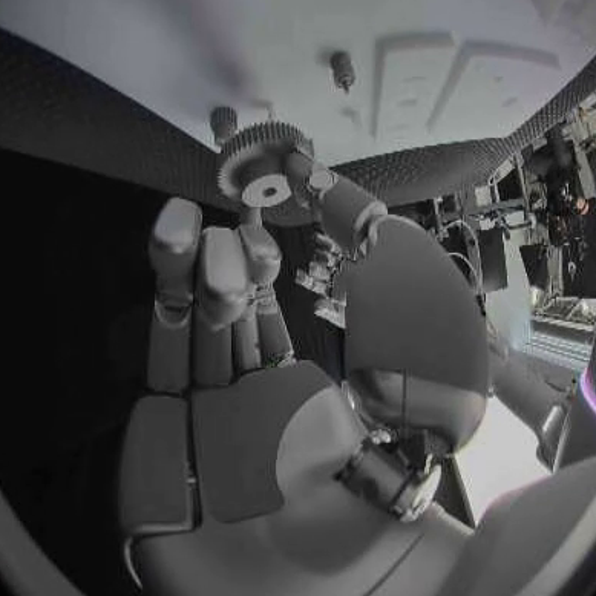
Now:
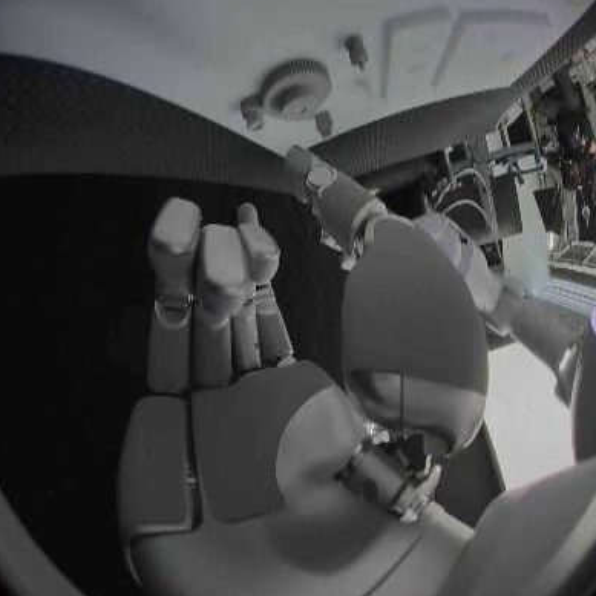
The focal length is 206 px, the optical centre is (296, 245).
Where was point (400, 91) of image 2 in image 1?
[392, 128]
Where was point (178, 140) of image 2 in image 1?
[148, 145]
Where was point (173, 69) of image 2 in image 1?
[138, 64]
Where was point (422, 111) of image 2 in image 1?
[414, 154]
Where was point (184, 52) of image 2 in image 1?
[149, 46]
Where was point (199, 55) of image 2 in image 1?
[165, 52]
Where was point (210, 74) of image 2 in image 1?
[178, 75]
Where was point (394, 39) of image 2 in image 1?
[387, 62]
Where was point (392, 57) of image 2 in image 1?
[384, 85]
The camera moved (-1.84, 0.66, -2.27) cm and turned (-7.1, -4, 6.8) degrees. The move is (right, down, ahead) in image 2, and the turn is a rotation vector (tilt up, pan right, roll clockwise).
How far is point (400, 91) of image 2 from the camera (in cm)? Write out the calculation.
Same point in image 1: (392, 128)
Lens distortion: too large to triangulate
Depth by eye ≈ 19.0 cm
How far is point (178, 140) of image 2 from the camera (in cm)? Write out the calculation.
Same point in image 1: (148, 145)
Lens distortion: too large to triangulate
Depth by eye ≈ 18.2 cm
